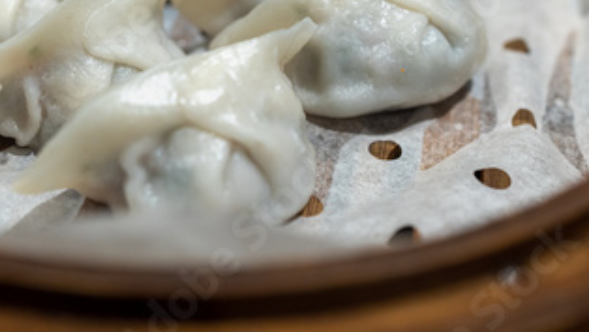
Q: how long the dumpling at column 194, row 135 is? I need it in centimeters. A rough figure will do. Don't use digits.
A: seven centimetres
